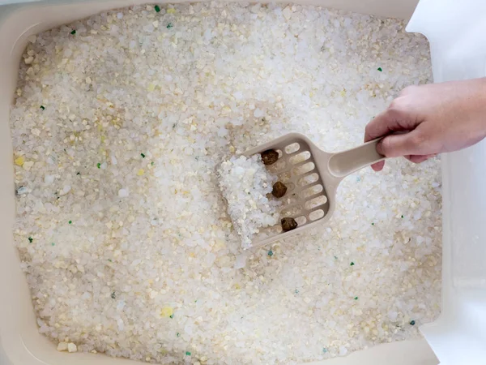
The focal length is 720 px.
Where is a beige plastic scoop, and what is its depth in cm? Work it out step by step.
Position in the image: (310, 180)
Endpoints: (252, 243), (378, 139)
Size in the image = √((378 − 252)² + (243 − 139)²) = 163 px
Actual size ≈ 19.9 cm
Distance from the camera = focal length × actual size / size in the image = 720 × 19.9 / 163 = 87.9 cm
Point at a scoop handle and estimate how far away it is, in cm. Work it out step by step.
Position in the image: (354, 159)
Endpoints: (329, 170), (381, 139)
Size in the image = √((381 − 329)² + (170 − 139)²) = 61 px
Actual size ≈ 7.0 cm
Distance from the camera = focal length × actual size / size in the image = 720 × 7.0 / 61 = 82.6 cm
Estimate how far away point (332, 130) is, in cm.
92.4
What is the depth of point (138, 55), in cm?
92.2
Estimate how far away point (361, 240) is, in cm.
92.7
